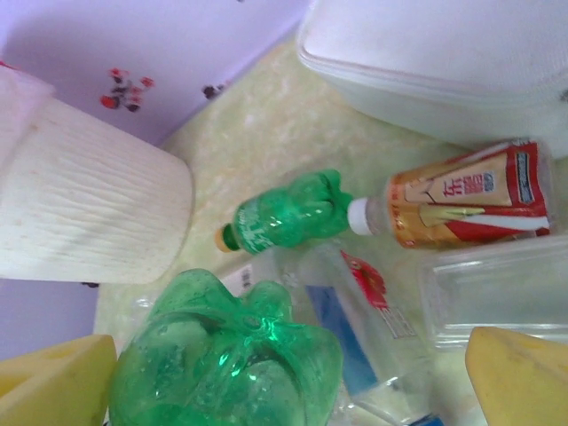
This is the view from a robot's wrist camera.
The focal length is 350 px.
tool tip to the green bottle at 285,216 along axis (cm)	21
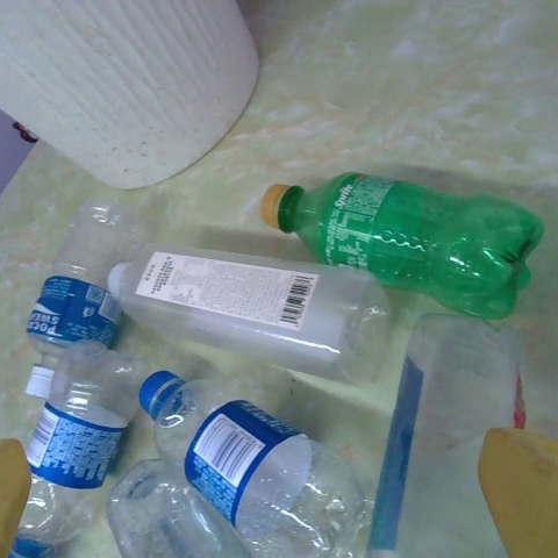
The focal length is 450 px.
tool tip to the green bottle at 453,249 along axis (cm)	13
